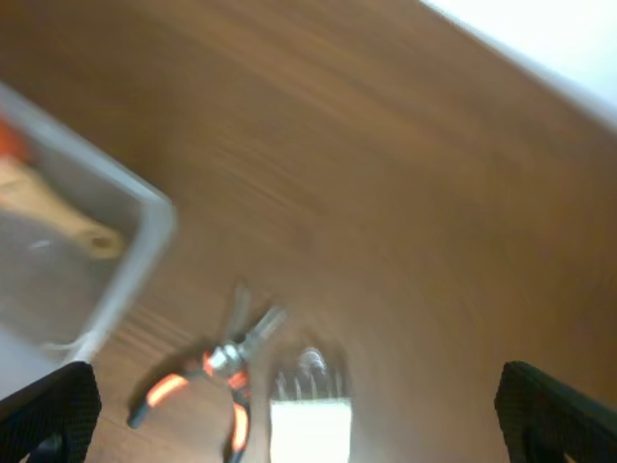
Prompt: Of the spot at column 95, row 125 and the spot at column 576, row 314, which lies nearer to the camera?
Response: The spot at column 95, row 125, by the look of it.

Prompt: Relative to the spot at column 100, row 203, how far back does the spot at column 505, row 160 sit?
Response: The spot at column 505, row 160 is 7.3 centimetres farther back.

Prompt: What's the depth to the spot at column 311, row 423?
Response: The camera is 39.5 centimetres from the spot at column 311, row 423.

